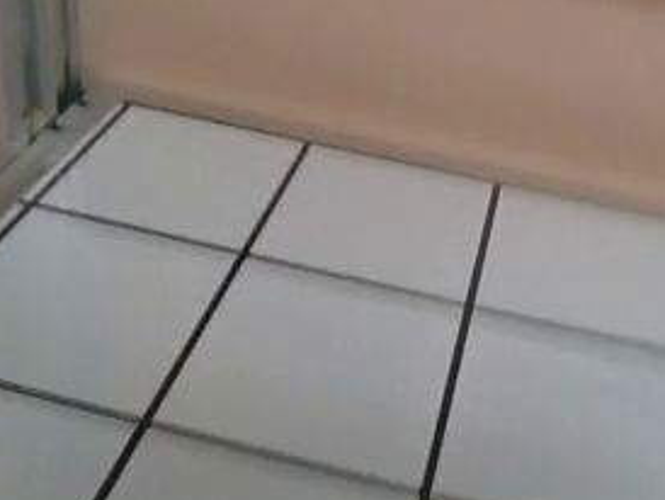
Input: Out of the point at <224, 108> and the point at <253, 413>, which is closer in?
Output: The point at <253, 413>
Input: depth of the point at <513, 394>
Output: Approximately 370 mm
Input: The point at <391, 387> — depth?
Output: Approximately 369 mm
Input: depth of the point at <47, 154>
Output: Approximately 482 mm
Input: Depth check: is the point at <649, 425> in front of the point at <277, 243> from the camera's point of view?
Output: Yes
Input: How long would a straight line from the point at <47, 154> to the point at <649, 425> be?
Output: Approximately 308 mm
